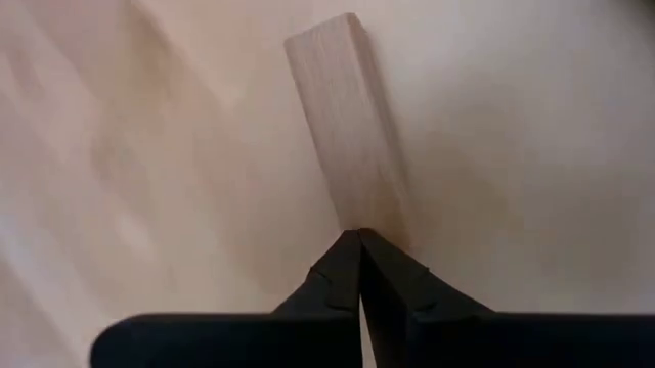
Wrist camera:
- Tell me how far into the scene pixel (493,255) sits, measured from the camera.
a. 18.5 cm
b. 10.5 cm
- b
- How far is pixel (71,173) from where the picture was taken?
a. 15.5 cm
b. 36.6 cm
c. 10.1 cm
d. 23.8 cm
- a
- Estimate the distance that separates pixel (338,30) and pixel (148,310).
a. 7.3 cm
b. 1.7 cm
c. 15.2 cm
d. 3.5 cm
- c
